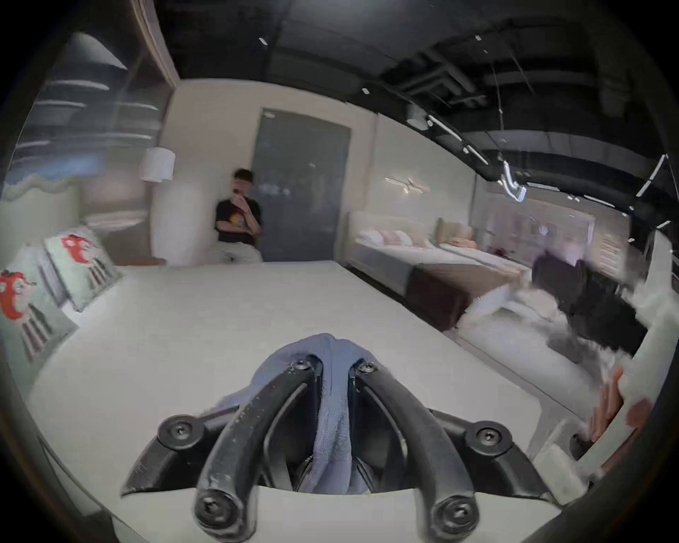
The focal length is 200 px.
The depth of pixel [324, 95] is 2.30 metres.
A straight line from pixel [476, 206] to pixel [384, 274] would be 4.58 metres long.
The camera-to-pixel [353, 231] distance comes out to 3.03 metres.
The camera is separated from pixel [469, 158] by 3.99 metres.
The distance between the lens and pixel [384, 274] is 2.36 metres.
